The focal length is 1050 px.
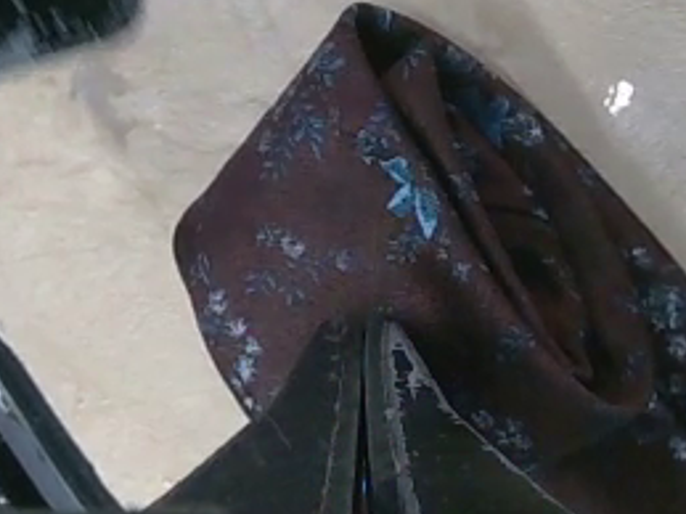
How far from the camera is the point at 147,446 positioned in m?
0.24

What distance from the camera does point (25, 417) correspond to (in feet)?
0.87

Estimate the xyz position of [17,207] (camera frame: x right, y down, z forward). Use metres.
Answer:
(-0.078, -0.012, 0.251)

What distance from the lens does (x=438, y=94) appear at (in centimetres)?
15.6

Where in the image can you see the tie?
(539, 255)

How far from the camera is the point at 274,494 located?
0.283 feet

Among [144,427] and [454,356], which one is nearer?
[454,356]

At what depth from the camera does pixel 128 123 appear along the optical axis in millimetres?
227

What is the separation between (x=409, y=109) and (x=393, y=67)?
1.0cm

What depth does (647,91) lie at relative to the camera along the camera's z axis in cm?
16.5

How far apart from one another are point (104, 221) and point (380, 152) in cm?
10.6

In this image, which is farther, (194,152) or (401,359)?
(194,152)

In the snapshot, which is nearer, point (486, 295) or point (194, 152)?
point (486, 295)

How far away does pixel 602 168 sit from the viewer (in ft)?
0.56

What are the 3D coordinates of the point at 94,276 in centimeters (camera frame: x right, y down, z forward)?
(-5.7, 0.4, 24.1)

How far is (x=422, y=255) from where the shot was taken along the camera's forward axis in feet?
0.47

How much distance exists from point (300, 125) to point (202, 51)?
0.212ft
